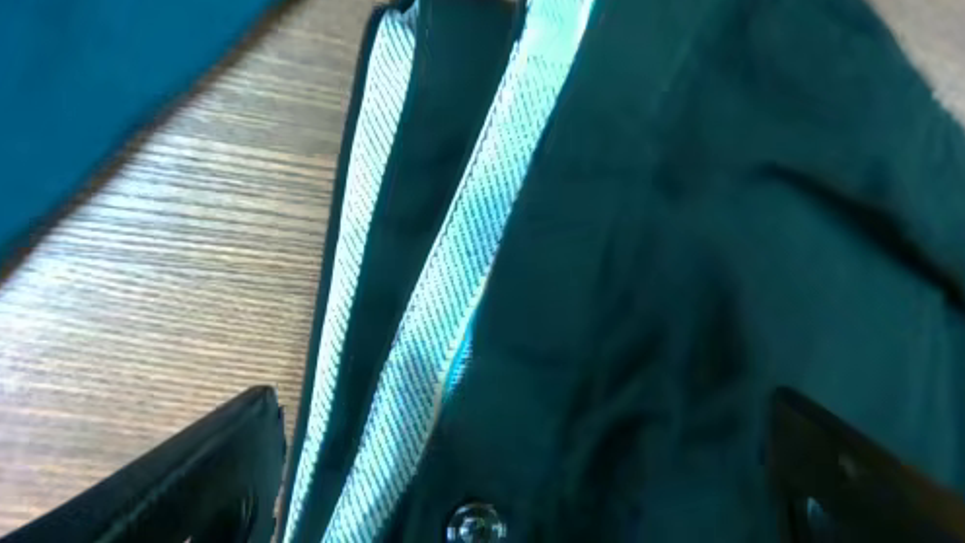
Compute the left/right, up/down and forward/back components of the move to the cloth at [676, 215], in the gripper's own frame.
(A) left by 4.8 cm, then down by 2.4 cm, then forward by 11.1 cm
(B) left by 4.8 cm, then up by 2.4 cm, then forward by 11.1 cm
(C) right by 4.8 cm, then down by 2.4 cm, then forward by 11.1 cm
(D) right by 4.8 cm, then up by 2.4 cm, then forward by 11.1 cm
C
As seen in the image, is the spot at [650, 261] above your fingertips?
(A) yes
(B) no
A
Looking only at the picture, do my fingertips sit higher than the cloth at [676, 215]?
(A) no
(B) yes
A
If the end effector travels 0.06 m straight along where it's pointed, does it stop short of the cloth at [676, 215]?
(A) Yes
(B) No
A
